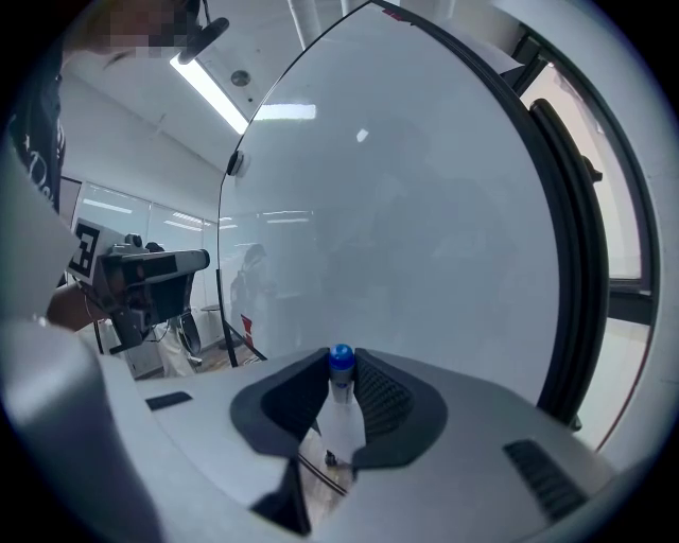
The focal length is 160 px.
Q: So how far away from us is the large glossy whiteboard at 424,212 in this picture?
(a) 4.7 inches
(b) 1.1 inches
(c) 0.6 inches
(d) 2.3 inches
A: a
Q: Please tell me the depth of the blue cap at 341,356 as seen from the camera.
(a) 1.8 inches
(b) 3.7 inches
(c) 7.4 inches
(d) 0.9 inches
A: b
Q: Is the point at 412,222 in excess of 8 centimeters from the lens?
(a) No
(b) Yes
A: b
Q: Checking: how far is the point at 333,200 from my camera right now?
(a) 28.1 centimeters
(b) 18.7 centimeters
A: b
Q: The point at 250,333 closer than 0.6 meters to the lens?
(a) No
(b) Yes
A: b
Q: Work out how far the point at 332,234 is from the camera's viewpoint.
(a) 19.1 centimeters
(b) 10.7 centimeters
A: a
